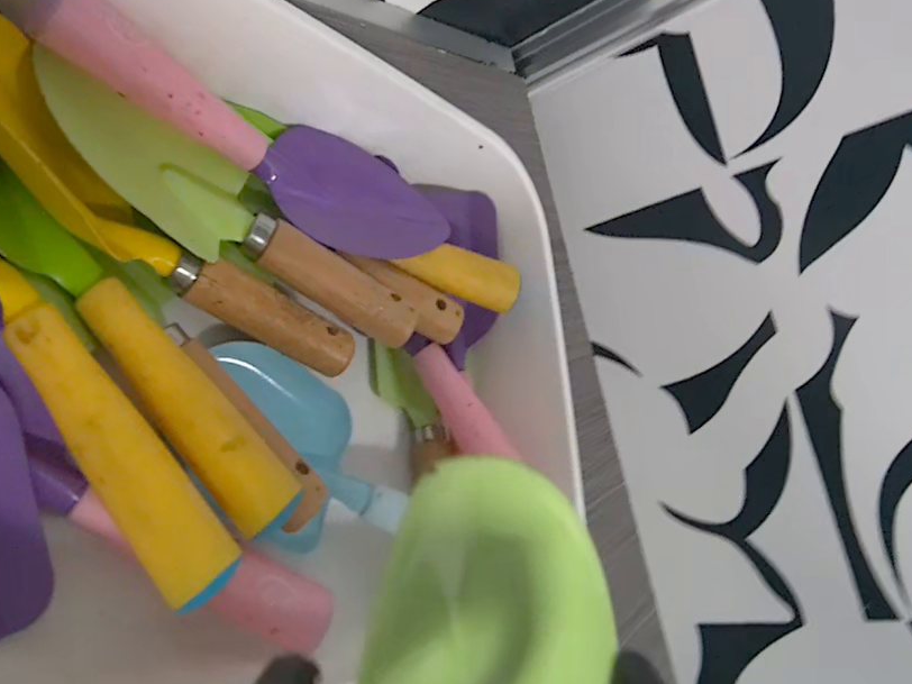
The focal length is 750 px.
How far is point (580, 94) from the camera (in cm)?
68.9
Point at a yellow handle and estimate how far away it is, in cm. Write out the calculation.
Location: (255, 489)
Edges: (93, 286), (278, 518)
Size in the image = √((278 − 93)² + (518 − 286)²) = 297 px
True size ≈ 9.6 cm
Depth = focal length × true size ÷ size in the image = 750 × 9.6 ÷ 297 = 24.2 cm
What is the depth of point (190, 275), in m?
0.279
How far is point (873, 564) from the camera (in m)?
0.560
